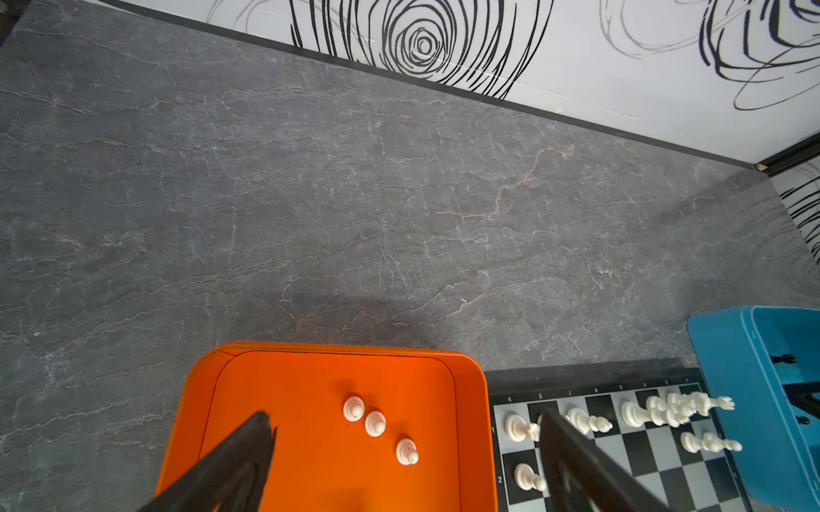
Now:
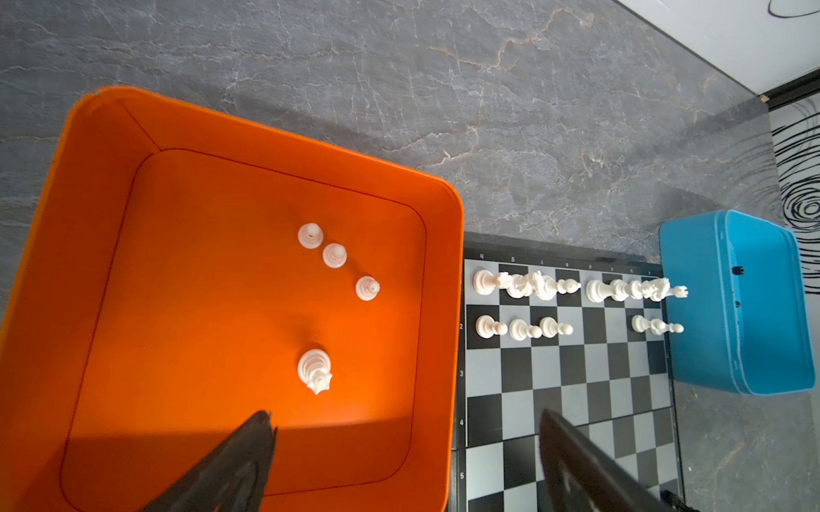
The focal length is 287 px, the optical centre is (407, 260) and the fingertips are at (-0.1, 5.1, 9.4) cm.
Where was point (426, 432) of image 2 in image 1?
out of view
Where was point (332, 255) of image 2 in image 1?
[373, 424]
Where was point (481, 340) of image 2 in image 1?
[522, 492]
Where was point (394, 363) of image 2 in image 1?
out of view
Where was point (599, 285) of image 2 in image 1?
[635, 408]
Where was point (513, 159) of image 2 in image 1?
[524, 290]
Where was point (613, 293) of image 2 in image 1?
[651, 419]
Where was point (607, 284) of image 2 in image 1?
[642, 408]
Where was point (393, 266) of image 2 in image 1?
[428, 422]
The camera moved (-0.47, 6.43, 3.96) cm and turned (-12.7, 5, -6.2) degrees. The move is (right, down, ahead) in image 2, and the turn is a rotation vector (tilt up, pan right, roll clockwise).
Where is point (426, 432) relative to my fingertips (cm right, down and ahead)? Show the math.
Match in image 1: out of view, so can't triangulate
Depth by eye ≈ 18.0 cm
Right of the camera ≈ 1.2 cm
Down from the camera ≈ 10.1 cm
From the fingertips = (right, down, depth) - fingertips = (1.2, 10.1, 18.0) - (-0.1, 5.1, 9.4) = (1.3, 5.0, 8.6) cm
Is that point where the fingertips would close? no
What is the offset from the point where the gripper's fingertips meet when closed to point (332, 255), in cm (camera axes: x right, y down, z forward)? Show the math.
Match in image 1: (373, 424)
Lens distortion: small, but non-square pixels can throw off triangulation
Depth by eye ≈ 18.5 cm
Right of the camera = (x - centre x) * depth / focal length = (332 - 407) * 18.5 / 287 = -4.8 cm
Down from the camera = (y - centre y) * depth / focal length = (255 - 260) * 18.5 / 287 = -0.3 cm
From the fingertips = (right, down, depth) - fingertips = (-4.8, -0.3, 18.5) - (-0.1, 5.1, 9.4) = (-4.7, -5.4, 9.1) cm
Is that point where the fingertips would close? no
